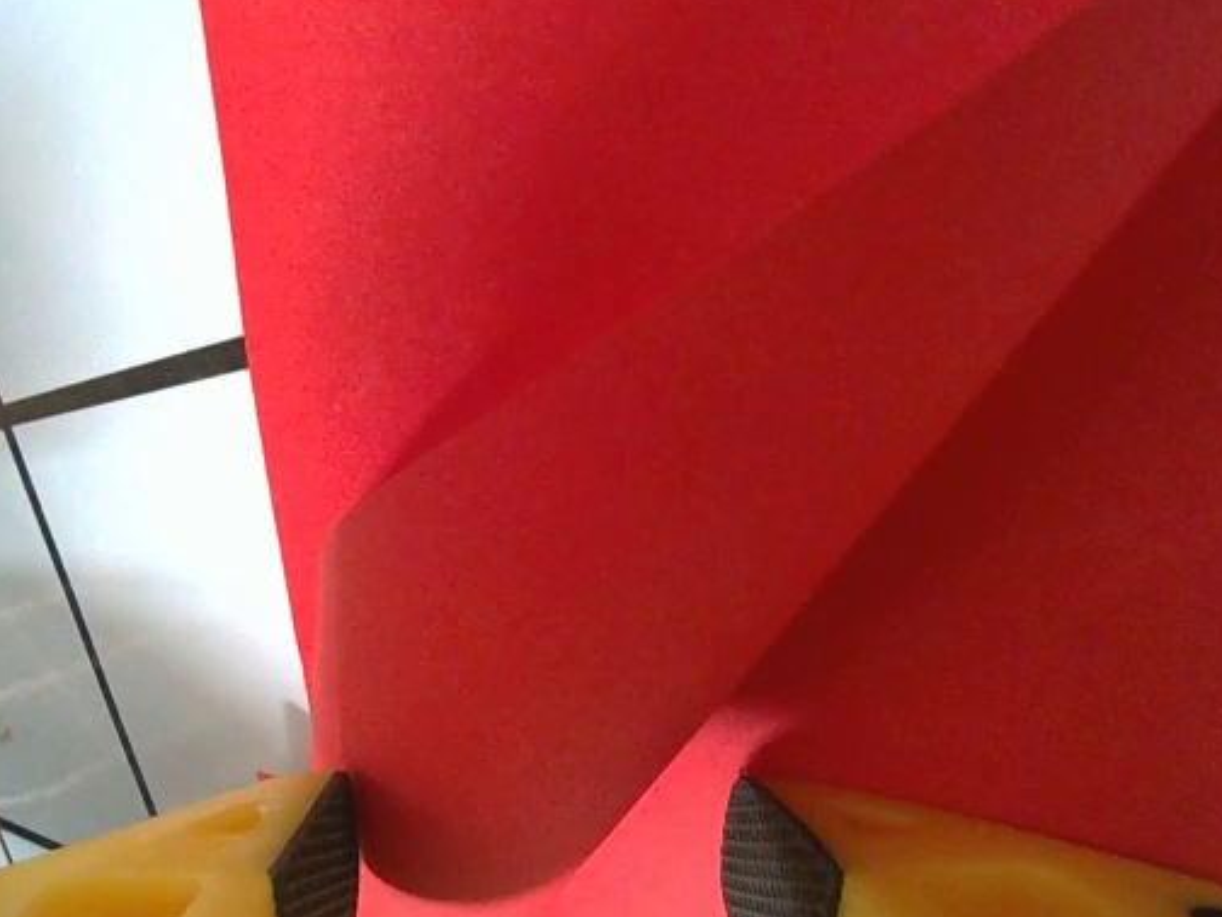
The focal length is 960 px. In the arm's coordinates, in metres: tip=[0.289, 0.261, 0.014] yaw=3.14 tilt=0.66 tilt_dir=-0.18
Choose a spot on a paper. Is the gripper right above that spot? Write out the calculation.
Paper: at (731, 352)
Spot straight below the gripper: (556, 815)
Error right in the image ≈ 0.015 m
Error up in the image ≈ 0.047 m
Image right, in the arm's axes = (cos(yaw), sin(yaw)) = (cos(3.14), sin(3.14)) = (-1.000, 0.002)
Image up, in the arm's axes = (-sin(yaw), cos(yaw)) = (-0.002, -1.000)
Move = error right × image right + error up × image up = 0.015 × (-1.000, 0.002) + 0.047 × (-0.002, -1.000) = (-0.015, -0.047) m
Target = tip + move = (0.289, 0.261) + (-0.015, -0.047) = (0.274, 0.214) m
Length of the move = √((-0.015)² + (-0.047)²) = 0.049 m
Lined up (within 0.02 m)? 0.049 ≥ 0.02, so no
